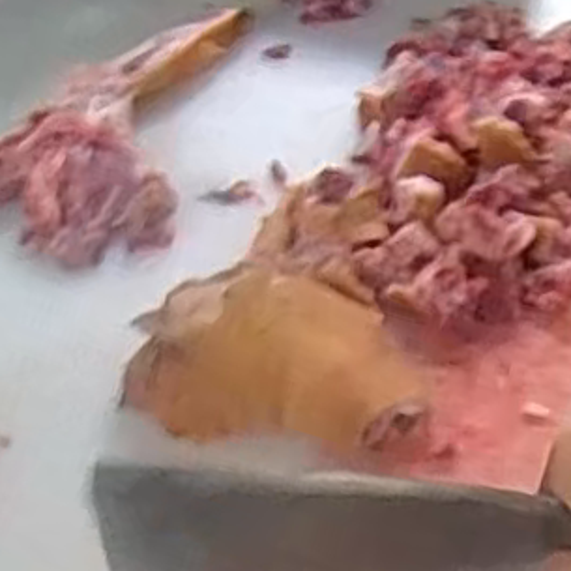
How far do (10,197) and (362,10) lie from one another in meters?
0.32

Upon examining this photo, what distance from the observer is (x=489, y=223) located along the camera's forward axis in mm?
683

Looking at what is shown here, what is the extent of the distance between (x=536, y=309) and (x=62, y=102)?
0.38 m

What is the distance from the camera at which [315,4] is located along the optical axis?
91.1 centimetres

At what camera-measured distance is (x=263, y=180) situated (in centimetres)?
78.1

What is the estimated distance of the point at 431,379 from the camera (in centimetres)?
65.5

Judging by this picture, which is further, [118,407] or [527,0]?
[527,0]

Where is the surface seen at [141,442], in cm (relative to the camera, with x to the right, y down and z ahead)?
(-8.0, 8.7, 65.8)

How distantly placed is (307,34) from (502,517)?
507 millimetres

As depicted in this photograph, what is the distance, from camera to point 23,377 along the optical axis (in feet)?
2.30

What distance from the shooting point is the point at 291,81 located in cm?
86.8

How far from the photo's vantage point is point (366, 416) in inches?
24.95

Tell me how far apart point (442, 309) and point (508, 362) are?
0.05 m

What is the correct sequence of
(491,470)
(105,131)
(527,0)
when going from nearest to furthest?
1. (491,470)
2. (105,131)
3. (527,0)

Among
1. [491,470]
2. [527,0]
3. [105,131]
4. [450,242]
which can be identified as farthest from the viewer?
[527,0]

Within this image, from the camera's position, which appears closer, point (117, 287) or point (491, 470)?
point (491, 470)

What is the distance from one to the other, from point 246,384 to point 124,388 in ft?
0.25

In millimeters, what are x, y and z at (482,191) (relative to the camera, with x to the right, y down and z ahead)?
(120, -57, 696)

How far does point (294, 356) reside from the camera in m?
0.64

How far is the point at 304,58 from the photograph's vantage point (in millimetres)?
884

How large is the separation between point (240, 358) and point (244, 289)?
0.137ft

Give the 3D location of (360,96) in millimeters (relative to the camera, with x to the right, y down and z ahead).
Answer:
(53, -134, 803)

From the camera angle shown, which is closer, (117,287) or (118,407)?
(118,407)
